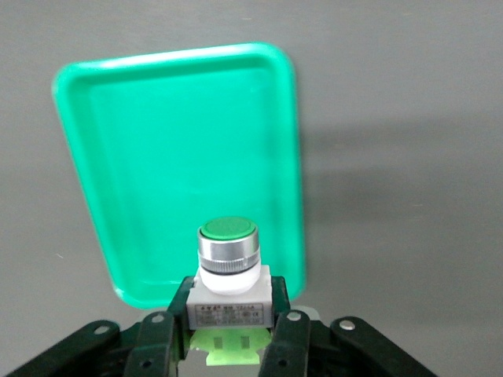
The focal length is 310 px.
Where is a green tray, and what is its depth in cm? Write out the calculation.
Pixel: (182, 137)
Edges: (81, 183), (300, 168)
Size in pixels = sqrt((300 - 81)**2 + (183 - 168)**2) = 220 px
Real size ~ 26.8 cm
Distance = focal length * real size / size in pixels = 310 * 26.8 / 220 = 37.8 cm
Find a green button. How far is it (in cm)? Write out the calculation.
Pixel: (222, 228)
Edges: (201, 228), (255, 228)
Size in pixels = 255 - 201 = 54 px
Real size ~ 2.5 cm
Distance = focal length * real size / size in pixels = 310 * 2.5 / 54 = 14.4 cm
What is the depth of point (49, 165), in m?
0.40
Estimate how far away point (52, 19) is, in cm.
33.6
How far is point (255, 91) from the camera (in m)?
0.35
